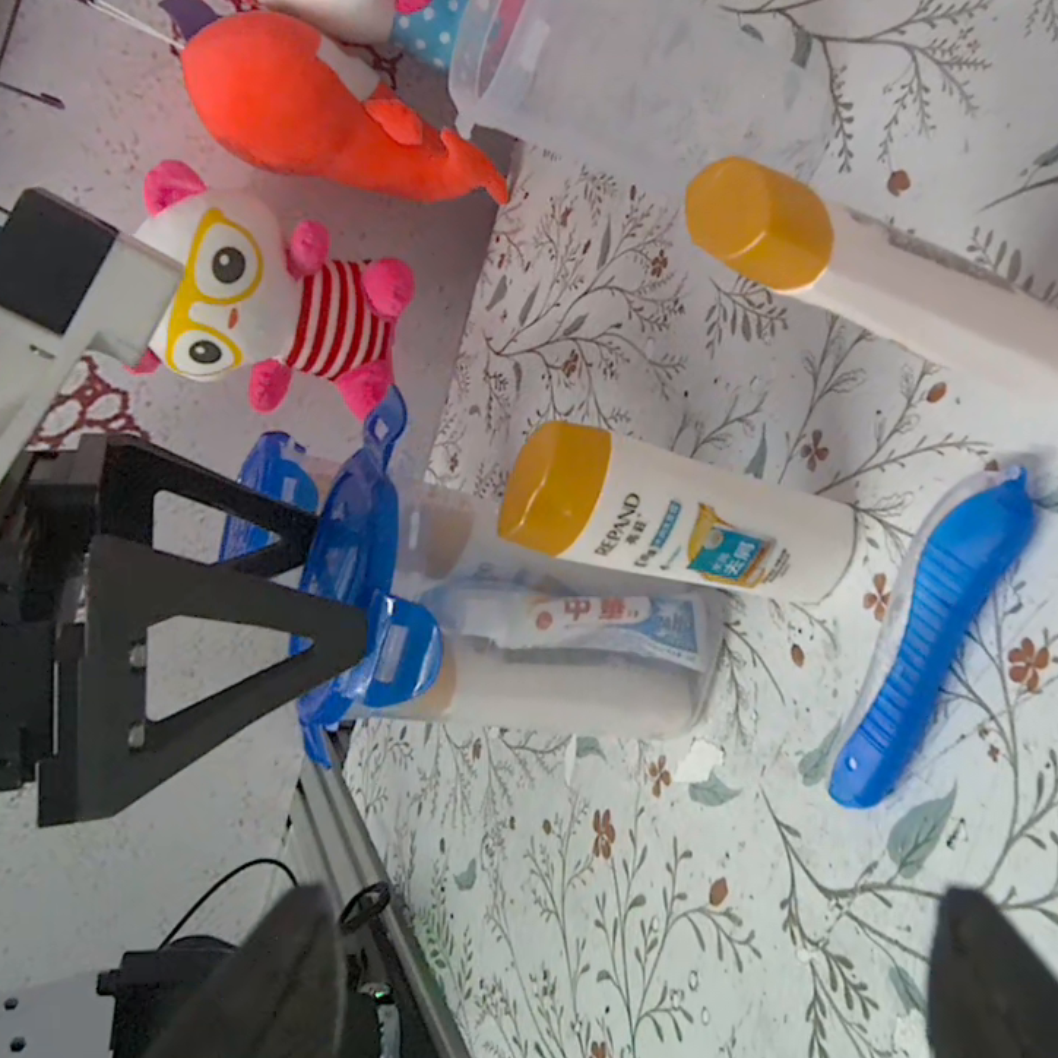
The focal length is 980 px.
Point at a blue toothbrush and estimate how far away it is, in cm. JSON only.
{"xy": [981, 528], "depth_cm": 27.5}
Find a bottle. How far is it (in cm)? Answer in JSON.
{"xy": [776, 236], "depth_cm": 21.8}
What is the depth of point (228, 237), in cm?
64.0
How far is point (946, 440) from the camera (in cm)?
31.3
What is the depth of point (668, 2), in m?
0.363
